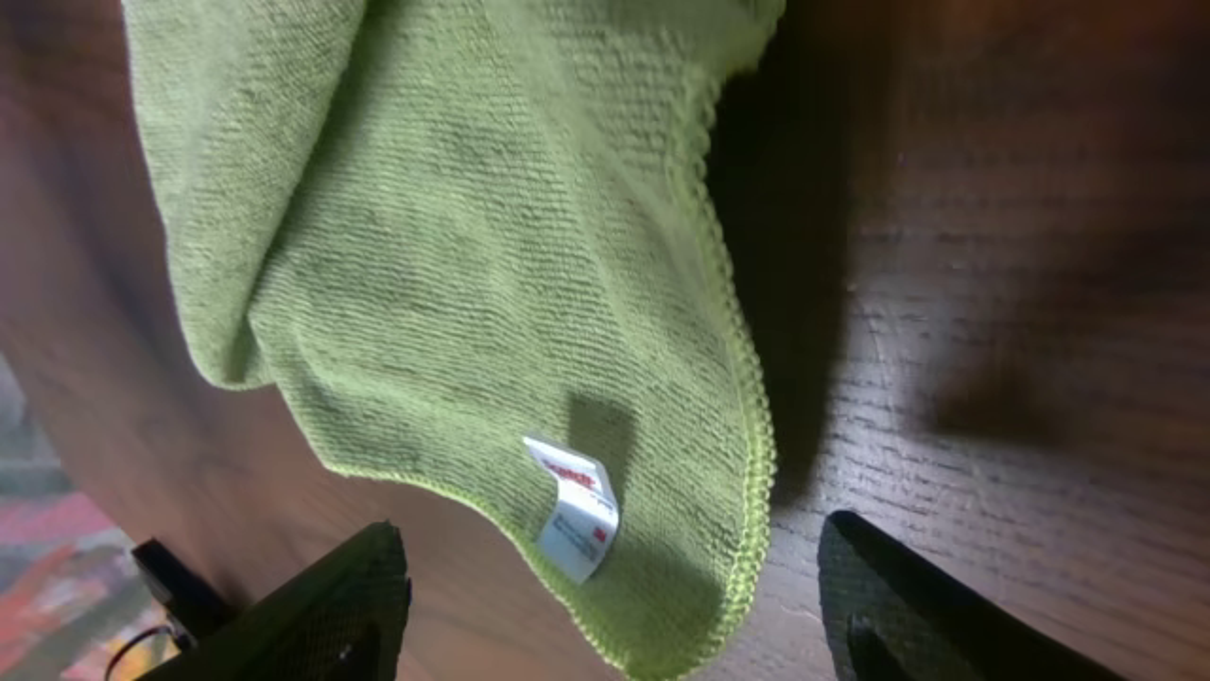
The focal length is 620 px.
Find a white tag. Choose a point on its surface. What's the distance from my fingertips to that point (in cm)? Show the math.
Where the fingertips would meet: at (598, 563), depth: about 9.5 cm
White tag: at (581, 526), depth: about 14.6 cm
Ahead = object depth - fingertip depth = 14.6 - 9.5 = 5.1 cm
Right of the fingertips: about -0.4 cm
Down from the fingertips: about 1.0 cm
Distance = sqrt(ahead^2 + right^2 + down^2) = sqrt(5.1^2 + (-0.4)^2 + 1.0^2) = 5.2 cm
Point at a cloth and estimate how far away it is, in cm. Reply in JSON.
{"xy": [450, 265], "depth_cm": 14.9}
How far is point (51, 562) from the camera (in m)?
1.01
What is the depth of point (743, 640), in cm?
14.3
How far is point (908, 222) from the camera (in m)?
0.09
